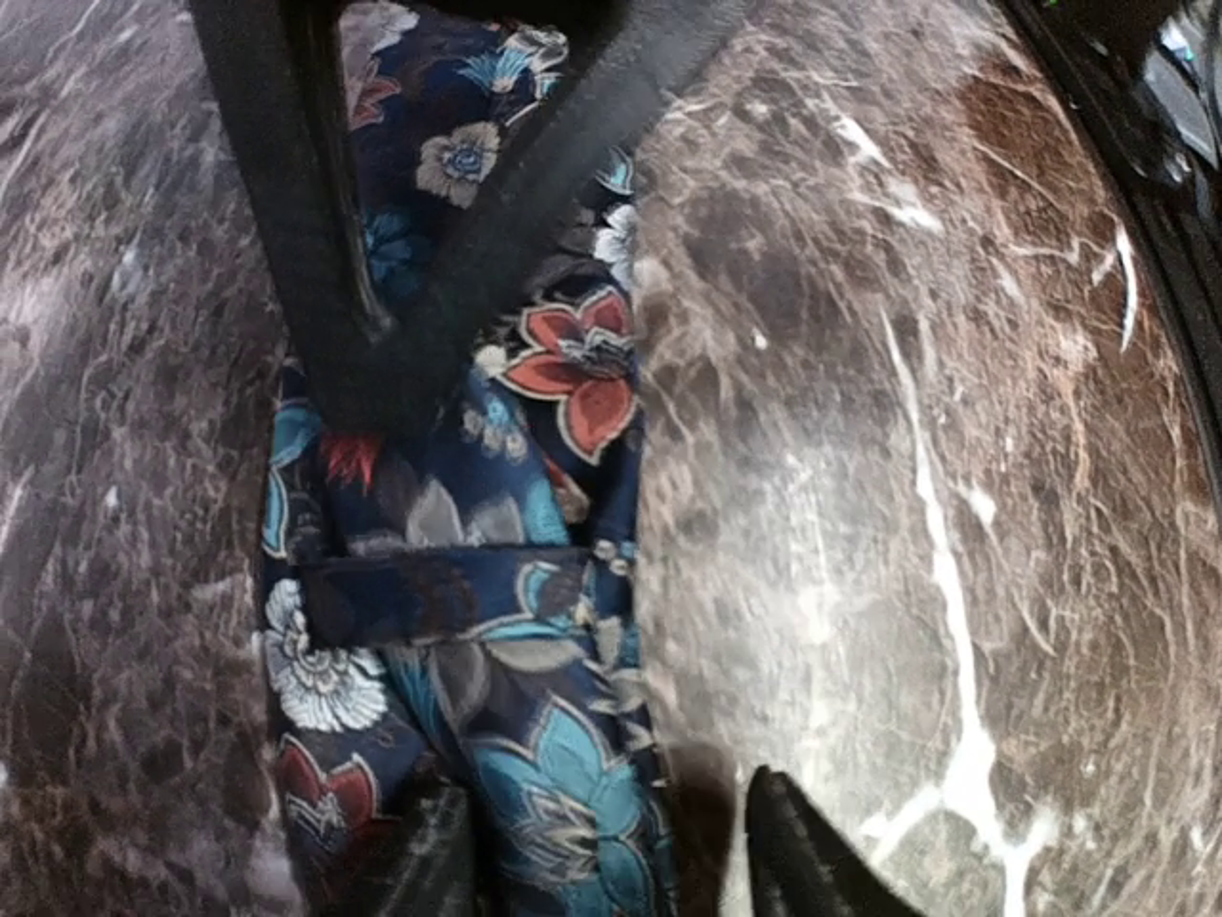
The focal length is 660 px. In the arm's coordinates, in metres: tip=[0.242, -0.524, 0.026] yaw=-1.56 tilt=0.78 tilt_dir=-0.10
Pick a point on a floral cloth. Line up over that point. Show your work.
Floral cloth: pixel (451, 635)
Going straight down, the gripper lands at: (610, 808)
Error right in the image ≈ -0.024 m
Error up in the image ≈ 0.027 m
Image right, in the arm's axes = (cos(yaw), sin(yaw)) = (cos(-1.56), sin(-1.56)) = (0.011, -1.000)
Image up, in the arm's axes = (-sin(yaw), cos(yaw)) = (1.000, 0.011)
Move = error right × image right + error up × image up = -0.024 × (0.011, -1.000) + 0.027 × (1.000, 0.011) = (0.027, 0.024) m
Goal = tip + move = (0.242, -0.524) + (0.027, 0.024) = (0.269, -0.500) m
Length of the move = √(0.027² + 0.024²) = 0.036 m
Lined up to begin with (within 0.02 m)? 0.036 ≥ 0.02, so no
